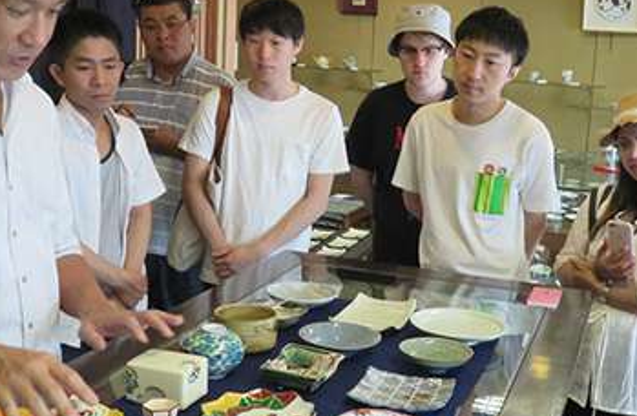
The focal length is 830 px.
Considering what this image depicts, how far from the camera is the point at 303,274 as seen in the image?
2003 millimetres

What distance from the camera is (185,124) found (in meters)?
2.96

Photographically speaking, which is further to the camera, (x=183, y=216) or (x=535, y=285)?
(x=183, y=216)

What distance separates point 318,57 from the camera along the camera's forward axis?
22.8 feet

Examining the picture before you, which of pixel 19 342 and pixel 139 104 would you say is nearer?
pixel 19 342

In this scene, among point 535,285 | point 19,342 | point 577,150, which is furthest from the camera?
point 577,150

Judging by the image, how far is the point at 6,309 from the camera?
140 cm

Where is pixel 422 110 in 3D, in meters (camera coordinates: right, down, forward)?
(0.31, -0.29, 2.40)

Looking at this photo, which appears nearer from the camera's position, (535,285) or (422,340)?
(422,340)

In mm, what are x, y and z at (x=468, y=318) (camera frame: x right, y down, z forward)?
(307, 225, 1691)

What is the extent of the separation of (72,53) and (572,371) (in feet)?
5.12

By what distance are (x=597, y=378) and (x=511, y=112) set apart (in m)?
0.74

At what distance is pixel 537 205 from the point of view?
2257 millimetres

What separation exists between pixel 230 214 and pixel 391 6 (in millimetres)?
4645

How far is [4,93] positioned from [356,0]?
18.3 ft

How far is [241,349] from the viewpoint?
1441mm

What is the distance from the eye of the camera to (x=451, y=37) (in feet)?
9.20

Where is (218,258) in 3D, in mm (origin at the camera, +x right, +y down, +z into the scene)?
(-279, 139, 2337)

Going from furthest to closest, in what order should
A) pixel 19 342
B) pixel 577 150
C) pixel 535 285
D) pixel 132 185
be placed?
pixel 577 150 > pixel 132 185 > pixel 535 285 > pixel 19 342

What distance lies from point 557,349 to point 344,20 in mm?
5595

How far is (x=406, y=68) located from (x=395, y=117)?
0.58 ft

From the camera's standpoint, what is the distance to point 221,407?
4.09ft

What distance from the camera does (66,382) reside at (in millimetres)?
959
